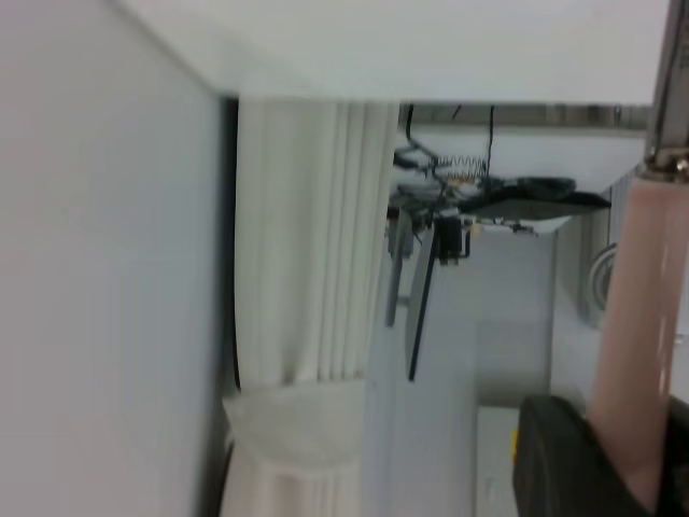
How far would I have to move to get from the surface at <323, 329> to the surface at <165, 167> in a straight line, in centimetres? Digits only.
25.5

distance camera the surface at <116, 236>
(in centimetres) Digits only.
53.8

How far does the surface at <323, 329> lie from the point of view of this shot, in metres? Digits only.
0.743

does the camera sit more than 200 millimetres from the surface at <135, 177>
yep

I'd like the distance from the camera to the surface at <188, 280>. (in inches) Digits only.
26.7

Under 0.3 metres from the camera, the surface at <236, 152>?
nope

